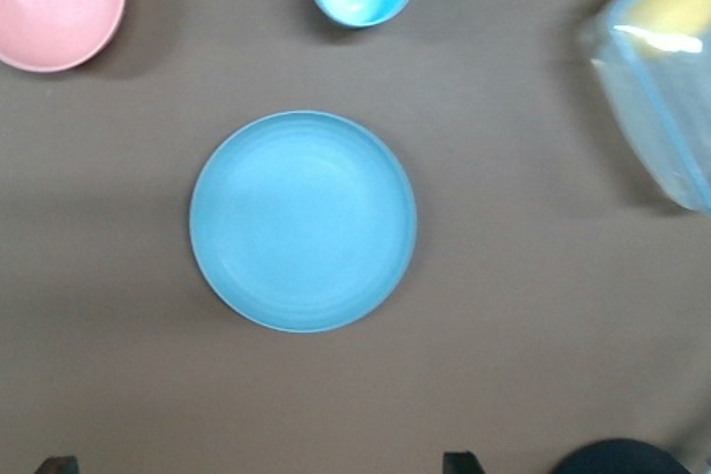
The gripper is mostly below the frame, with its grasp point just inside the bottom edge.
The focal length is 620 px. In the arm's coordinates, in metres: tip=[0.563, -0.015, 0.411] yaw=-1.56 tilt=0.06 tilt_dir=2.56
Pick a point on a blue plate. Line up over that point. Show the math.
Blue plate: at (303, 202)
Where the gripper would land: (302, 229)
Offset right in the picture ≈ 0.000 m
Offset up in the picture ≈ 0.024 m
Picture right, in the arm's axes = (cos(yaw), sin(yaw)) = (cos(-1.56), sin(-1.56)) = (0.011, -1.000)
Picture up, in the arm's axes = (-sin(yaw), cos(yaw)) = (1.000, 0.011)
Move = offset right × picture right + offset up × picture up = 0.000 × (0.011, -1.000) + 0.024 × (1.000, 0.011) = (0.024, 0.000) m
Target = tip + move = (0.563, -0.015) + (0.024, 0.000) = (0.587, -0.015) m
Length of the move = √(0.024² + 0.000²) = 0.024 m
Already lined up (within 0.02 m)? 0.024 ≥ 0.02, so no
